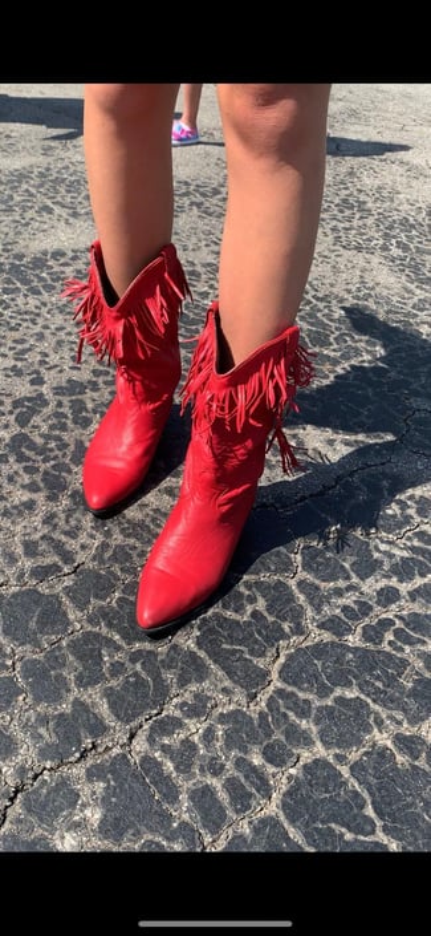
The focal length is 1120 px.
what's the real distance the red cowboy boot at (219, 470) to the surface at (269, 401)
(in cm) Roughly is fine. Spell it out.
nine centimetres

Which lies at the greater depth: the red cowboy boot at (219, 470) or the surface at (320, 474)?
the surface at (320, 474)

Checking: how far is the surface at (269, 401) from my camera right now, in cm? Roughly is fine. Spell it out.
ninety-two centimetres

